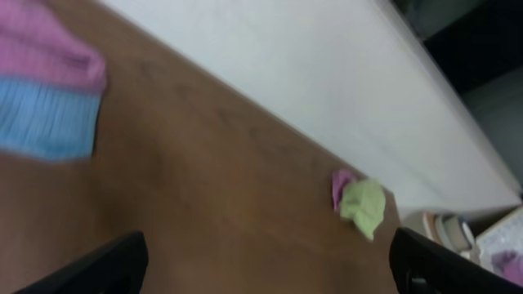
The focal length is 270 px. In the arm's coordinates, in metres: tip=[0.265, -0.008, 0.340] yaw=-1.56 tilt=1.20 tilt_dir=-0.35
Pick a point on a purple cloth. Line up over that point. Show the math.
Purple cloth: at (44, 55)
Going straight down, the gripper lands: below the image
Offset right in the image: about -0.137 m
Offset up in the image: about 0.282 m
Image right, in the arm's axes = (cos(yaw), sin(yaw)) = (cos(-1.56), sin(-1.56)) = (0.011, -1.000)
Image up, in the arm's axes = (-sin(yaw), cos(yaw)) = (1.000, 0.011)
Move = offset right * image right + offset up * image up = -0.137 * (0.011, -1.000) + 0.282 * (1.000, 0.011) = (0.280, 0.140) m
Target = tip + move = (0.265, -0.008) + (0.280, 0.140) = (0.545, 0.132) m
Length of the move = sqrt(0.280^2 + 0.140^2) = 0.313 m
Lined up before the move (within 0.02 m)? 0.313 >= 0.02, so no
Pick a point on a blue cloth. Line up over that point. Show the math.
Blue cloth: at (47, 113)
Going straight down, the gripper lands: below the image
Offset right in the image: about -0.100 m
Offset up in the image: about 0.202 m
Image right, in the arm's axes = (cos(yaw), sin(yaw)) = (cos(-1.56), sin(-1.56)) = (0.011, -1.000)
Image up, in the arm's axes = (-sin(yaw), cos(yaw)) = (1.000, 0.011)
Move = offset right * image right + offset up * image up = -0.100 * (0.011, -1.000) + 0.202 * (1.000, 0.011) = (0.201, 0.102) m
Target = tip + move = (0.265, -0.008) + (0.201, 0.102) = (0.466, 0.094) m
Length of the move = sqrt(0.201^2 + 0.102^2) = 0.225 m
Lined up before the move (within 0.02 m)? 0.225 >= 0.02, so no
